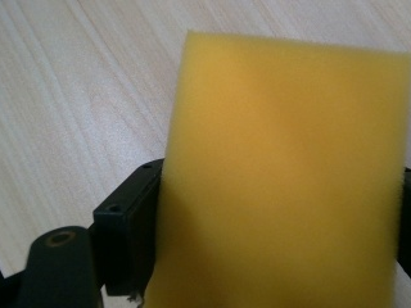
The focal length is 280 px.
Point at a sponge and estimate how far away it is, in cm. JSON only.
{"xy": [287, 167], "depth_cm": 7.9}
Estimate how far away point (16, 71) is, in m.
0.125
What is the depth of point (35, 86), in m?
0.124
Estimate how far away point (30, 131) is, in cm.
12.2
